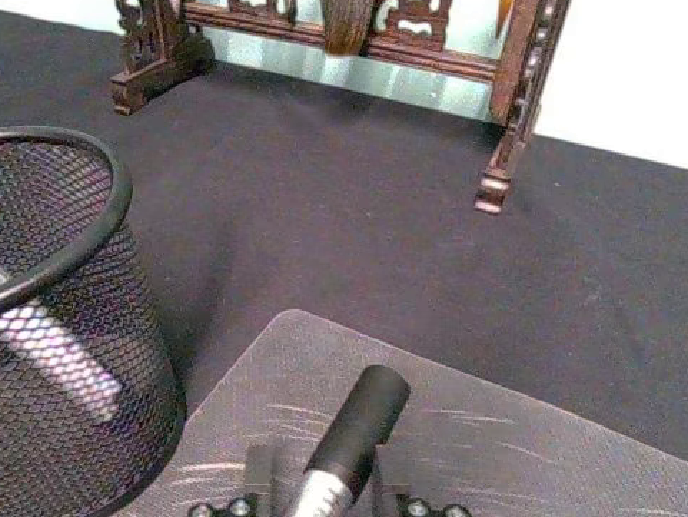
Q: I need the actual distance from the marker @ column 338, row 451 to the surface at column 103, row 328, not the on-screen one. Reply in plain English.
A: Somewhere around 81 millimetres.
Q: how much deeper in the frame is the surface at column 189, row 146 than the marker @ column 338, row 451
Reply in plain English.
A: 177 millimetres behind.
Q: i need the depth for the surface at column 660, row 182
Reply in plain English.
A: Estimated at 337 millimetres.
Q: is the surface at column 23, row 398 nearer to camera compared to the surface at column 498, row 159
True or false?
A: true
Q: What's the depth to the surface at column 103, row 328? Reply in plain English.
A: Maybe 142 millimetres.
